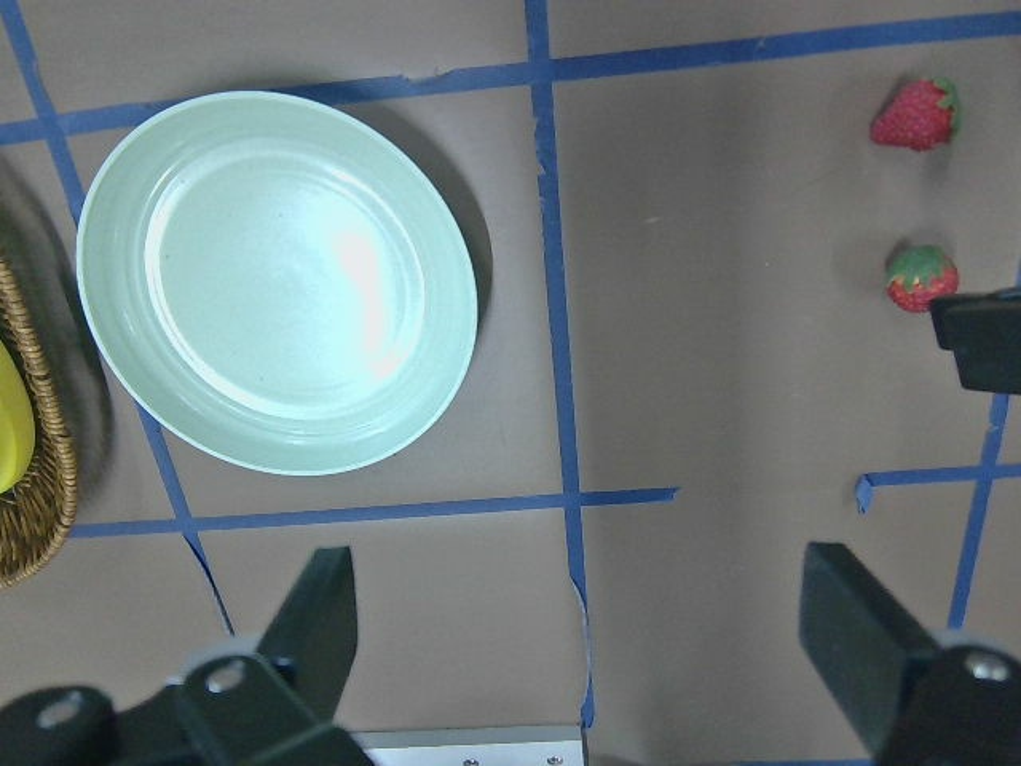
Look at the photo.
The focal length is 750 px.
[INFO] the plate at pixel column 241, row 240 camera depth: 37 cm
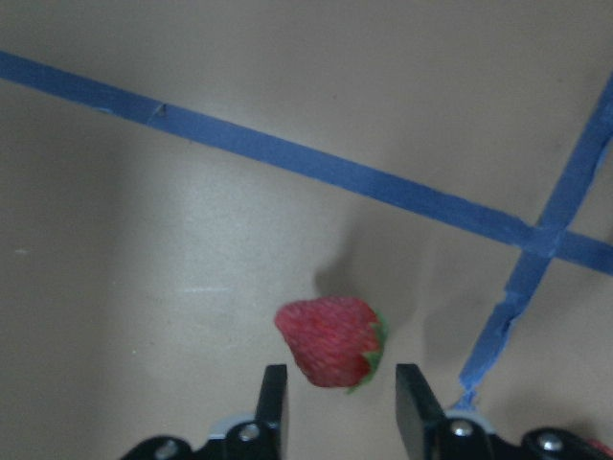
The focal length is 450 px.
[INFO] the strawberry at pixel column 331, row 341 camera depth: 14 cm
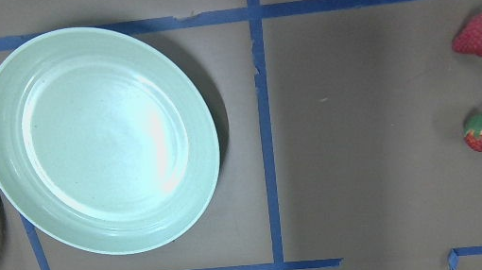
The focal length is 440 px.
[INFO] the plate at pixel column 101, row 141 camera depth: 38 cm
